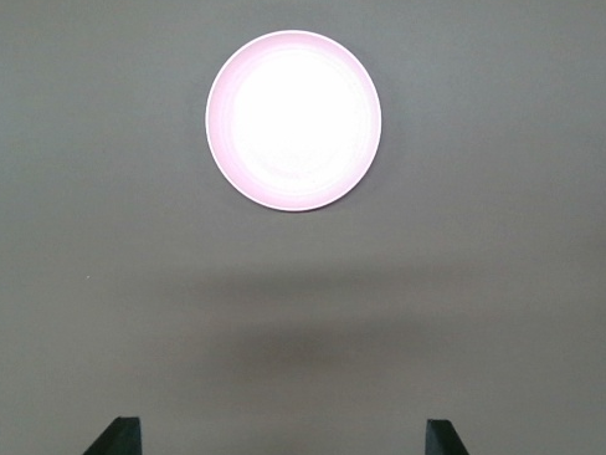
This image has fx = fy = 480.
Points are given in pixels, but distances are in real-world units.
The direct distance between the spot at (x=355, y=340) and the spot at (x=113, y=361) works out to 31.4 centimetres.
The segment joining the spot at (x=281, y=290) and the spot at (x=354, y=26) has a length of 32.2 centimetres.
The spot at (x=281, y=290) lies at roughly 59.9 centimetres from the camera.
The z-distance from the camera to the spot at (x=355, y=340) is 60.2 centimetres.
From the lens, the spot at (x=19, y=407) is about 63.5 centimetres away.
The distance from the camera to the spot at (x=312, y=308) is 60.0 centimetres.
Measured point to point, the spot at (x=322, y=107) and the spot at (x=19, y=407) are 55.4 centimetres apart.
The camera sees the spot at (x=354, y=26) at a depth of 55.6 centimetres.
